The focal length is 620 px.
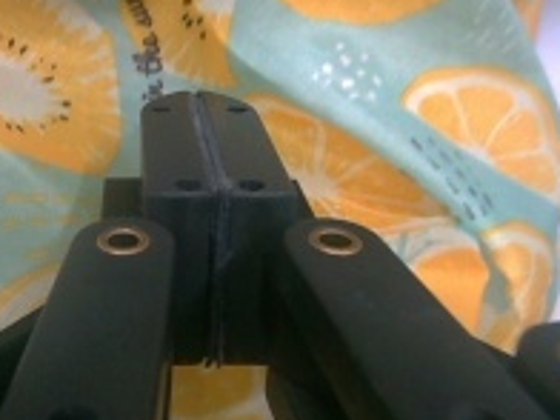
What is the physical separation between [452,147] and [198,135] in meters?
0.052

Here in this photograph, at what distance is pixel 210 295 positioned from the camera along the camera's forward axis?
0.288ft

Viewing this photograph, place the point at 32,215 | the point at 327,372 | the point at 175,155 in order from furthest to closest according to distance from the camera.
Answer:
the point at 32,215
the point at 175,155
the point at 327,372

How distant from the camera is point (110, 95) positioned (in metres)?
0.117

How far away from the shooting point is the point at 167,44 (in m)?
0.117

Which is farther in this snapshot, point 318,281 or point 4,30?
point 4,30

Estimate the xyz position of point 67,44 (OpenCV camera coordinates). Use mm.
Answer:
(-41, -32, 113)

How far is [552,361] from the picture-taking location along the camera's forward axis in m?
0.068

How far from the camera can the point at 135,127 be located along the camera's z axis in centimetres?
11.9

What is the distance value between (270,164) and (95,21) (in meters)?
0.047

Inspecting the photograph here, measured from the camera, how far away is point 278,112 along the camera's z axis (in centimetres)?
12.1

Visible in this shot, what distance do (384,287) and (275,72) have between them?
0.057 m

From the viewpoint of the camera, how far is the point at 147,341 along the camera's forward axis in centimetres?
6.1

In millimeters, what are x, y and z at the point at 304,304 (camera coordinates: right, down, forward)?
(2, 11, 75)

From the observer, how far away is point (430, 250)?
0.122m

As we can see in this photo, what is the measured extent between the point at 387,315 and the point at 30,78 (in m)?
0.082

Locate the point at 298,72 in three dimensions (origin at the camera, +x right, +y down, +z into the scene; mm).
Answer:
(3, -26, 118)

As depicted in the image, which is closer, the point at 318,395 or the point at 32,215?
the point at 318,395

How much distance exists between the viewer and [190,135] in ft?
0.327

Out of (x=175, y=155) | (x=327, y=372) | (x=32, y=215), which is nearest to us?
(x=327, y=372)

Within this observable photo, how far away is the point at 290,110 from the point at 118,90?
3.4 centimetres

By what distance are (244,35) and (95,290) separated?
0.066 m
